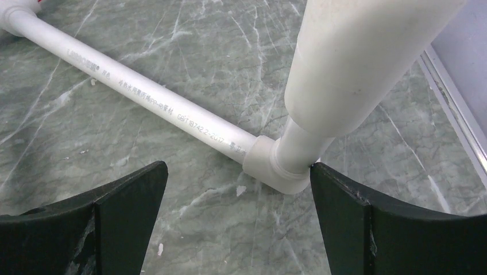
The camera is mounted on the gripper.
[request] Determine the left-right offset of the white pipe at pixel [193, 120] from the fingertips.
[A] right by 38 millimeters
[B] left by 38 millimeters
[reply] [B]
[request] Camera-to-white pipe at pixel [193, 120] range?
[A] 322 millimeters
[B] 126 millimeters
[C] 202 millimeters
[reply] [C]
